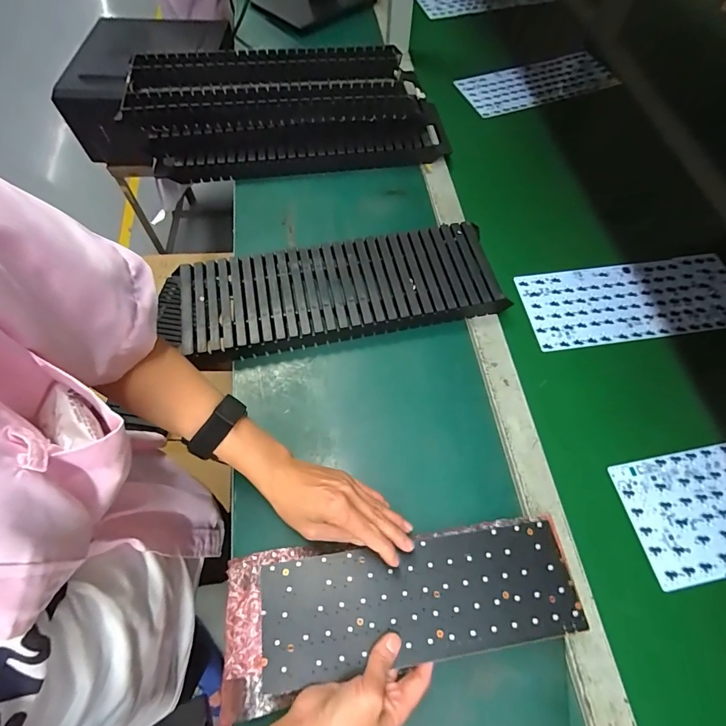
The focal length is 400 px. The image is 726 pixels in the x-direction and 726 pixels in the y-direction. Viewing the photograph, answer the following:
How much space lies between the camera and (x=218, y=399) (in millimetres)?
356

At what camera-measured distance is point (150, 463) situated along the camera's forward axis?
0.438m

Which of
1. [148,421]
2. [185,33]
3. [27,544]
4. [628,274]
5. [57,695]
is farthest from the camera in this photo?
[185,33]

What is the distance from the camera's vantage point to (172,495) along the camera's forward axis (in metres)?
0.372

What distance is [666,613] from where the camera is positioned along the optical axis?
0.585 metres

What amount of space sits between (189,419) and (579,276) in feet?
1.768

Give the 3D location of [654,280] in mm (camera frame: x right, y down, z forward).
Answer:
(414, -117, 569)

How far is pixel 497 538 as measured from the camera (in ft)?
1.281

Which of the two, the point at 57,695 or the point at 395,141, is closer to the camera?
the point at 57,695

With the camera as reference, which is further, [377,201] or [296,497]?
[377,201]

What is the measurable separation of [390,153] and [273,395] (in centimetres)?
43.1

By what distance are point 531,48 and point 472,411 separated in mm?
1054

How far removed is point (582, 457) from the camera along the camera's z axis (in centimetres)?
52.9

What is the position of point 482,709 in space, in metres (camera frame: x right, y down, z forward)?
(0.102, 0.295, 0.341)

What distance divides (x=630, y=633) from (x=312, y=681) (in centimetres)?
52.8

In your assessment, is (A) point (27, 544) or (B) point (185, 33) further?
(B) point (185, 33)

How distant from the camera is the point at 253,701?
1.124 feet

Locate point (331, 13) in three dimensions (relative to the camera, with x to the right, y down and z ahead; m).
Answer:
(-0.072, -0.800, 0.915)

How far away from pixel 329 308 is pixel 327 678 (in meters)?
0.368

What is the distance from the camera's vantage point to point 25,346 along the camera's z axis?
209 mm

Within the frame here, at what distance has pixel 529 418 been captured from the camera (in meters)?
0.466

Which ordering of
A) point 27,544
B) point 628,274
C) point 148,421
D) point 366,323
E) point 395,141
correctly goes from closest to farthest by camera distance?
point 27,544 → point 148,421 → point 366,323 → point 628,274 → point 395,141

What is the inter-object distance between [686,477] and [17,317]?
23.77 inches
